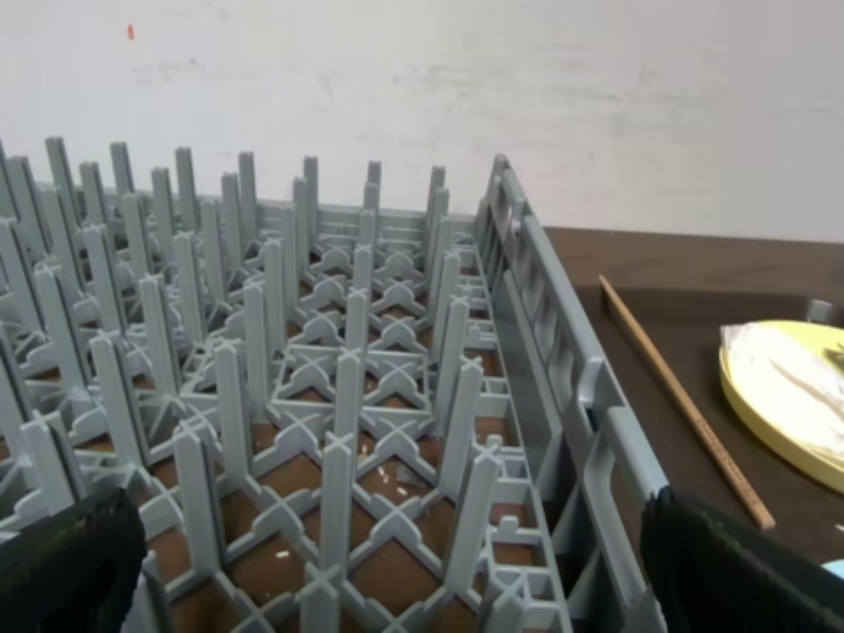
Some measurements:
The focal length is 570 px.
Is the grey rack at 164,341 beyond where the jaws end up after a 30 centimetres advance along their pointing direction? no
What's the lateral misalignment of the grey rack at 164,341 relative to the jaws, in cm? Number only. Use signs: + is left. +12.0
